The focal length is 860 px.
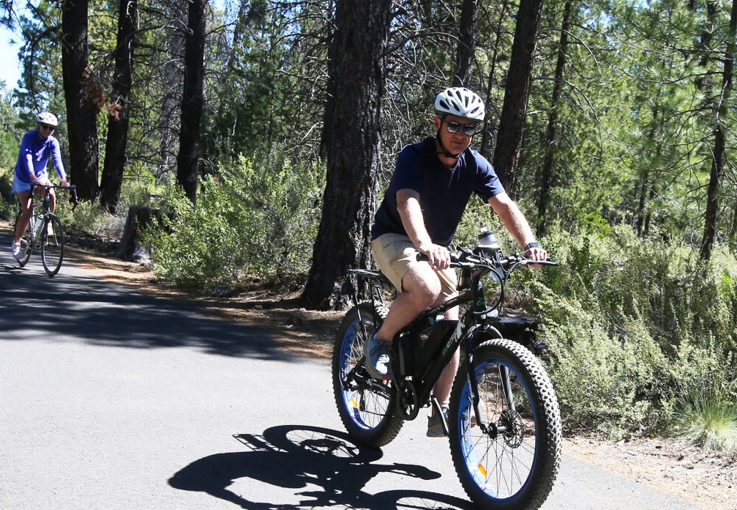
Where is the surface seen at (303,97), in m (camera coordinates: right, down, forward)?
(-1.26, -2.99, 16.62)

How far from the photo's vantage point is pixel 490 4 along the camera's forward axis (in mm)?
20584

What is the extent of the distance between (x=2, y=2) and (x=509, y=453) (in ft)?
58.0

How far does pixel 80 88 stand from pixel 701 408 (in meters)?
18.1

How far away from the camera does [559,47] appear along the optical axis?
2205 cm

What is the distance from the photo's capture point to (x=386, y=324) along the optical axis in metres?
5.27

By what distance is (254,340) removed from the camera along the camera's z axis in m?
9.24

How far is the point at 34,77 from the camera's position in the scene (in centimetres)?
2272

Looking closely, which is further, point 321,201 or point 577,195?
point 577,195

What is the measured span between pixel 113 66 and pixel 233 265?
12.1 meters

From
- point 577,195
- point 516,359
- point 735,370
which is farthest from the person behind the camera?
point 577,195

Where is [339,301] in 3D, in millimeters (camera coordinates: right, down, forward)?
(-382, 602, 11113)

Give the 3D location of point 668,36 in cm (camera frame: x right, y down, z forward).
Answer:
(569, -414, 1702)

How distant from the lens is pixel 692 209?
86.4ft

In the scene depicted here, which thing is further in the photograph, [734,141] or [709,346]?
[734,141]

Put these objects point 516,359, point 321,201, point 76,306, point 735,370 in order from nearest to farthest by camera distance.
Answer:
point 516,359 < point 735,370 < point 76,306 < point 321,201

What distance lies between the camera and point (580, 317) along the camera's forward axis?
761cm

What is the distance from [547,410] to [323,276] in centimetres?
702

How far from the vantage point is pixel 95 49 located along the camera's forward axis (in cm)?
3228

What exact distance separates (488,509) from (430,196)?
185 cm

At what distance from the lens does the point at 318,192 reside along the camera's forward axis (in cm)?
1308

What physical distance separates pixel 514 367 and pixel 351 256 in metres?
6.39
